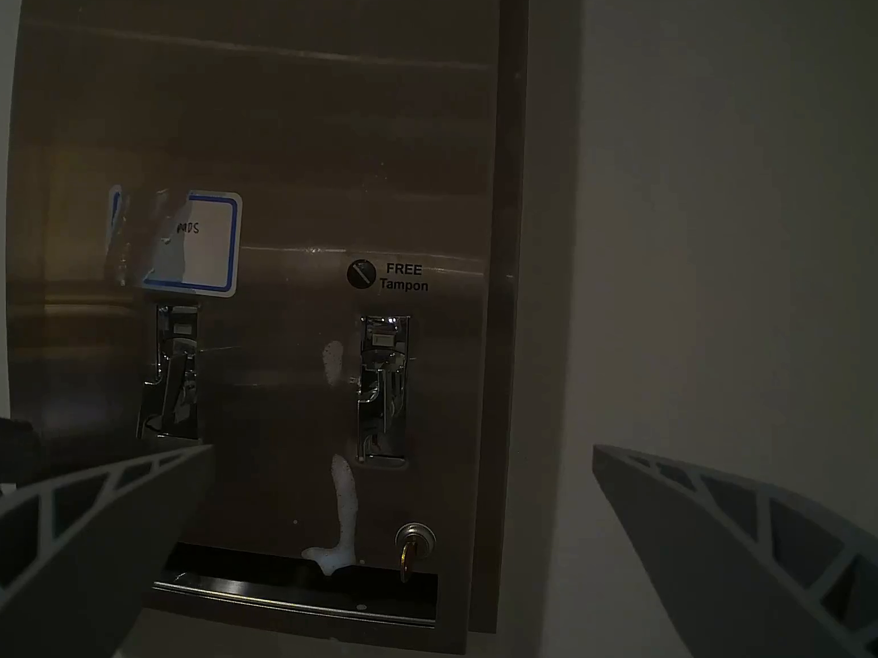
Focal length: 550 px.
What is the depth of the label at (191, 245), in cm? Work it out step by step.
Actual size ≈ 5.9 cm
Opposite edges: (187, 292), (197, 190)
Size in pixels = √((197 − 187)² + (292 − 190)²) = 102 px
Distance = focal length × actual size / size in pixels = 550 × 5.9 / 102 = 31.8 cm
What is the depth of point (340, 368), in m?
0.309
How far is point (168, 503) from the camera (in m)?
0.091
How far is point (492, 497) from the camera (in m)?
0.341
